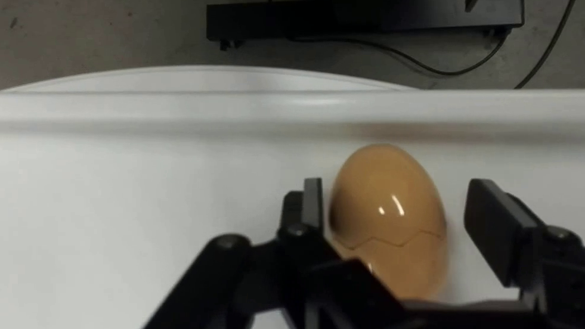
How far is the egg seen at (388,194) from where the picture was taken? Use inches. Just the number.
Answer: 6.2
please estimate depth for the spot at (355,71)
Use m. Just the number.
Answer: 1.007
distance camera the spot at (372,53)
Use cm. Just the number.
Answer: 99.5
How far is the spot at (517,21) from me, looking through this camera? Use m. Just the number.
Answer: 0.834
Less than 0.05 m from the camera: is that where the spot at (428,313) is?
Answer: no
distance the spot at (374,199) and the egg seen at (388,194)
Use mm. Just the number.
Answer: 6
